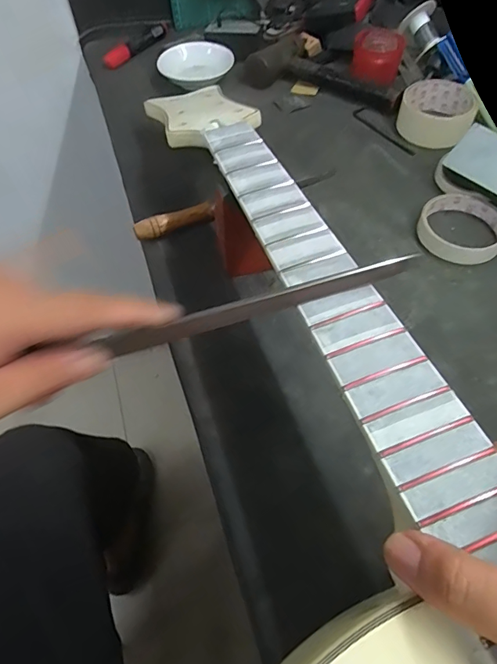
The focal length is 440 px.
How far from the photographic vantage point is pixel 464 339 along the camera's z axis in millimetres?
382

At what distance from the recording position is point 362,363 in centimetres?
24.5

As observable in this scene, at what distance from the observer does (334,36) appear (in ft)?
2.13

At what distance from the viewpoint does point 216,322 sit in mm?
262

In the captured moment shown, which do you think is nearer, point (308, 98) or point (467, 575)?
point (467, 575)

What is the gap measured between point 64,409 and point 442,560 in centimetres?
107.1

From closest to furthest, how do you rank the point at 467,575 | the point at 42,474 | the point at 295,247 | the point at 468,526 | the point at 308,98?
the point at 467,575 < the point at 468,526 < the point at 295,247 < the point at 42,474 < the point at 308,98

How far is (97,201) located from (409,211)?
0.76 metres

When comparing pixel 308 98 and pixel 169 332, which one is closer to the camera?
pixel 169 332

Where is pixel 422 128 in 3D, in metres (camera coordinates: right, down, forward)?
(0.216, -0.252, 0.548)

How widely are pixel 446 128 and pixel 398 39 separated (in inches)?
6.18

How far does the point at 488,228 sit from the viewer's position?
465 millimetres

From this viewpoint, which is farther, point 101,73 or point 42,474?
point 101,73

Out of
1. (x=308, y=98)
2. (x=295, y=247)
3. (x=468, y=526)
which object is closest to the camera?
(x=468, y=526)

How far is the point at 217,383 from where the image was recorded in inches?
14.59

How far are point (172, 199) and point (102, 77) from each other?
32.5 centimetres

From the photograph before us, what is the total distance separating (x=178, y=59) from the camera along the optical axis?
632 millimetres

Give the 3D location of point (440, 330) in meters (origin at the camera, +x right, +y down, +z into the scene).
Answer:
(0.168, -0.001, 0.385)

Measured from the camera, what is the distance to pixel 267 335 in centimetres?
38.5

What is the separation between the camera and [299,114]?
0.58m

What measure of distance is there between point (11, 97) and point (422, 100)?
3.433 feet

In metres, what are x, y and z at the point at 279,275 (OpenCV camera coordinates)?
(0.020, -0.037, 0.289)

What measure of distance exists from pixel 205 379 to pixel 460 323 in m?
0.23
